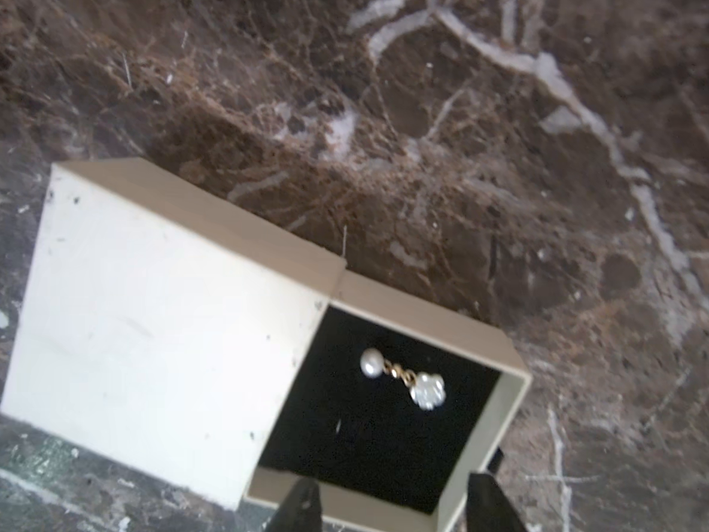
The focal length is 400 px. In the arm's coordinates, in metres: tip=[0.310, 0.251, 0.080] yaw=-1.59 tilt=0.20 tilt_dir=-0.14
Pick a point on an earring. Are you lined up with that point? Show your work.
Earring: pixel (424, 383)
Where the gripper would land: (392, 383)
Gap right in the image ≈ 0.011 m
Gap up in the image ≈ 0.002 m
Image right, in the arm's axes = (cos(yaw), sin(yaw)) = (cos(-1.59), sin(-1.59)) = (-0.019, -1.000)
Image up, in the arm's axes = (-sin(yaw), cos(yaw)) = (1.000, -0.019)
Move = gap right · image right + gap up · image up = 0.011 · (-0.019, -1.000) + 0.002 · (1.000, -0.019) = (0.002, -0.011) m
Target = tip + move = (0.310, 0.251) + (0.002, -0.011) = (0.312, 0.240) m
Distance to move = √(0.002² + (-0.011)²) = 0.011 m
Lined up (within 0.02 m)? 0.011 < 0.02, so yes
